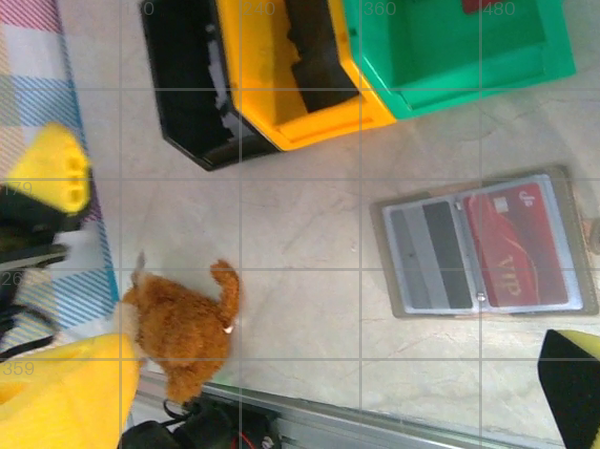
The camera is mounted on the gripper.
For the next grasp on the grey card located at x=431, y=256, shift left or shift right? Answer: Right
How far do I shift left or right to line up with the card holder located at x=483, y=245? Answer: Right by 11.1 cm
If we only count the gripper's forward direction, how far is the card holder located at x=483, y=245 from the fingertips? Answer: 19.3 cm
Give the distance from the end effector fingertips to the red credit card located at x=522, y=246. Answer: 24.0 cm
